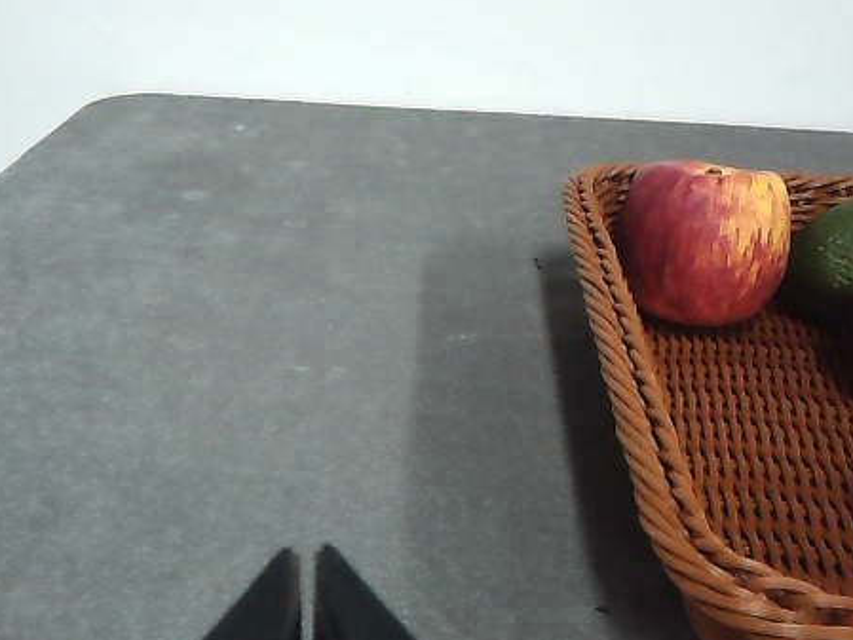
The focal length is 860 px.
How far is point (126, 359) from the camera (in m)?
0.38
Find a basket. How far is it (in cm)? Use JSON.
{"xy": [760, 464], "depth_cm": 31.2}
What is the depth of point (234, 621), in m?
0.10
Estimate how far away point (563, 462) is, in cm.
32.5
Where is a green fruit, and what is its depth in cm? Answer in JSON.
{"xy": [850, 245], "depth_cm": 36.8}
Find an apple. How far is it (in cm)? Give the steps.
Position in the image: (701, 236)
Edges: (693, 322), (712, 164)
Size in pixels = sqrt((712 - 693)^2 + (322 - 164)^2) = 159 px
True size: about 6.7 cm
Depth = focal length * true size / size in pixels = 860 * 6.7 / 159 = 36.2 cm
